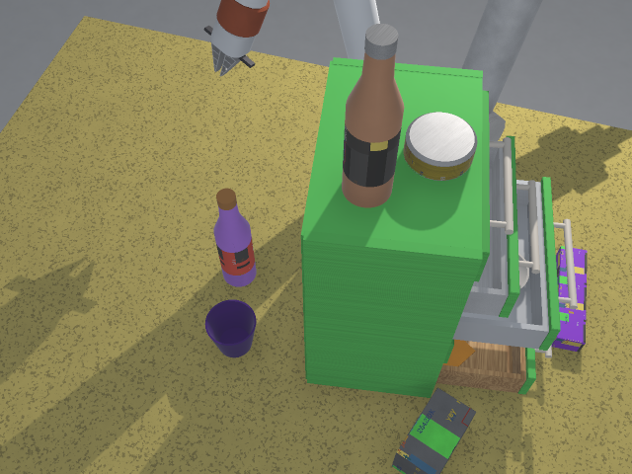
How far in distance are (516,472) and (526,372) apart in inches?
5.98

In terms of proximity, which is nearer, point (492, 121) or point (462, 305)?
point (462, 305)

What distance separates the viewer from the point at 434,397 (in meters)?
1.070

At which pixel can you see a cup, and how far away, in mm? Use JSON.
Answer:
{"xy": [231, 327], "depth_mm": 1210}

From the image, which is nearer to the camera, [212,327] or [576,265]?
[212,327]

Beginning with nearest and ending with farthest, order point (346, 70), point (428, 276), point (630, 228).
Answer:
point (428, 276)
point (346, 70)
point (630, 228)

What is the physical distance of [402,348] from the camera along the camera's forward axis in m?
1.003

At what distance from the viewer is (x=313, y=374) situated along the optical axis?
1.128 meters

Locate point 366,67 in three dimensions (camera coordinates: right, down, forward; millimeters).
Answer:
(48, -160, 670)

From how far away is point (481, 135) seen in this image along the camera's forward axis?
885mm

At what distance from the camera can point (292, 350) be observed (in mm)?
1193

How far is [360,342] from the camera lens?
100.4cm

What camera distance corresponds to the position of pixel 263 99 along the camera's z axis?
1.510 meters

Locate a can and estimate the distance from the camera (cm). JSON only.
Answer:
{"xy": [439, 146], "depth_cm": 83.0}

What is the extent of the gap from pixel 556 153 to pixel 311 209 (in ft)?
2.591

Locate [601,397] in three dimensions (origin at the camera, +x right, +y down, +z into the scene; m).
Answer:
(0.463, 0.260, 1.147)

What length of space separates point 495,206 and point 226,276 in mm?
488

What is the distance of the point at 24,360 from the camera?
1183 mm

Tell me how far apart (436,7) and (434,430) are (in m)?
2.205
